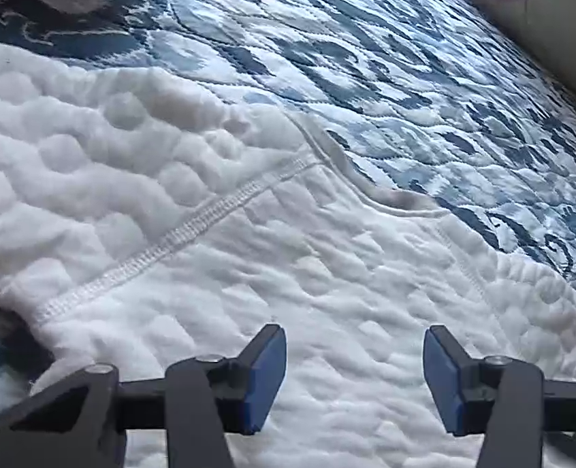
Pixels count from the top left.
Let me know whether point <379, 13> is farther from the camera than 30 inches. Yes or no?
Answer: No.
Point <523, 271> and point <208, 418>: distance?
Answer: Between point <523, 271> and point <208, 418>, the distance is 10.9 inches.
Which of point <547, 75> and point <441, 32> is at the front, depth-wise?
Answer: Comparing point <547, 75> and point <441, 32>, the smaller distance from the camera belongs to point <441, 32>.
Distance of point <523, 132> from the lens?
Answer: In camera coordinates, point <523, 132> has a depth of 20.5 inches.
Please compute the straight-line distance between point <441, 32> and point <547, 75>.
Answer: Point <547, 75> lies at a distance from point <441, 32> of about 13.2 inches.
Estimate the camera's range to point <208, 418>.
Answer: Point <208, 418> lies at roughly 3.1 inches from the camera.
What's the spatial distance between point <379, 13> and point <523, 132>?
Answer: The actual distance between point <379, 13> and point <523, 132> is close to 8.3 inches.
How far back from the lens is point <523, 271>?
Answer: The z-distance from the camera to point <523, 271> is 11.9 inches.
